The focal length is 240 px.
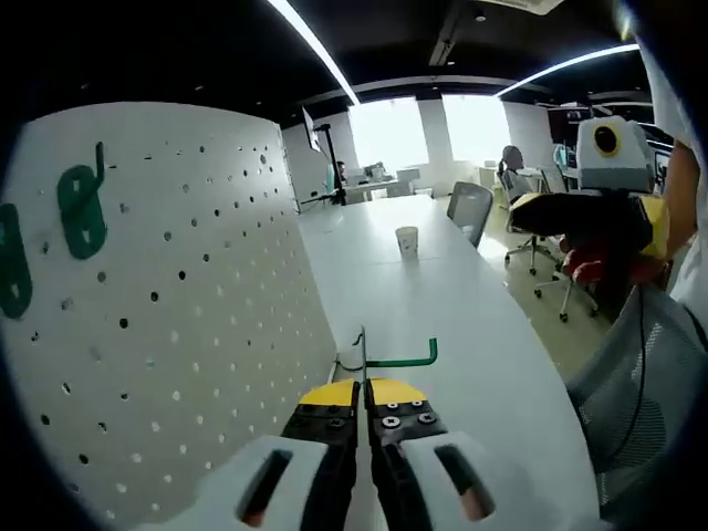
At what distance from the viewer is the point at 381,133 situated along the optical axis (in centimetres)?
472.1

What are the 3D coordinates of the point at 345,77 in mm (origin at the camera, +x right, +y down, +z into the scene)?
(-194, -3113, 2837)

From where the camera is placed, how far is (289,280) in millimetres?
257

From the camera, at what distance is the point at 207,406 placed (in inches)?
4.34

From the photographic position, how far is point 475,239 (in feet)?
2.312

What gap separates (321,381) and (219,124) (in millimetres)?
331

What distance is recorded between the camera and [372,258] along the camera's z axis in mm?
752

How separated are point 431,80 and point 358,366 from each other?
17.977 feet

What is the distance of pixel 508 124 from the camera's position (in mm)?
4232

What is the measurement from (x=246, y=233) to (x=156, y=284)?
0.332ft

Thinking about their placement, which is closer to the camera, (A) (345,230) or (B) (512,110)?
(A) (345,230)

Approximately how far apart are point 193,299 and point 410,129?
5.765 m

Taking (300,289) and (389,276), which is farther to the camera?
(389,276)

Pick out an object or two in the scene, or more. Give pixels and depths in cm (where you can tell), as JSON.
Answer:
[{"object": "green hook", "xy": [402, 363]}, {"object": "paper cup", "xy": [408, 242], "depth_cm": 67.8}, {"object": "white pegboard", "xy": [166, 300], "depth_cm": 9.9}]

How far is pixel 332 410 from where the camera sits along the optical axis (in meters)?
0.075

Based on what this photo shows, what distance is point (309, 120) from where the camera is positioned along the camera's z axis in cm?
160.6

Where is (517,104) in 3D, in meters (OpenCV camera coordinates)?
(4.235, -4.404, 3.908)

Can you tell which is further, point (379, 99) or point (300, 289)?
point (379, 99)
